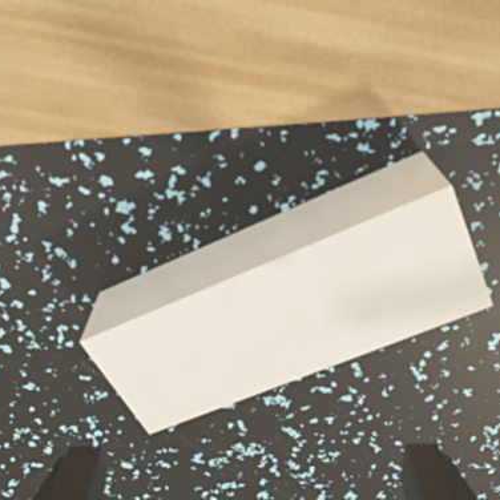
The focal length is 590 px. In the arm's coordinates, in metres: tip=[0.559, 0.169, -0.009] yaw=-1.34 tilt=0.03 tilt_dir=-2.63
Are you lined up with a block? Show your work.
Block: at (289, 295)
Where the gripper would land: (250, 343)
Gap right in the image ≈ 0.008 m
Gap up in the image ≈ 0.012 m
Image right, in the arm's axes = (cos(yaw), sin(yaw)) = (cos(-1.34), sin(-1.34)) = (0.229, -0.973)
Image up, in the arm's axes = (-sin(yaw), cos(yaw)) = (0.973, 0.229)
Move = gap right × image right + gap up × image up = 0.008 × (0.229, -0.973) + 0.012 × (0.973, 0.229) = (0.014, -0.005) m
Target = tip + move = (0.559, 0.169) + (0.014, -0.005) = (0.573, 0.164) m
Length of the move = √(0.014² + (-0.005)²) = 0.015 m
Lined up (within 0.02 m)? 0.015 < 0.02, so yes
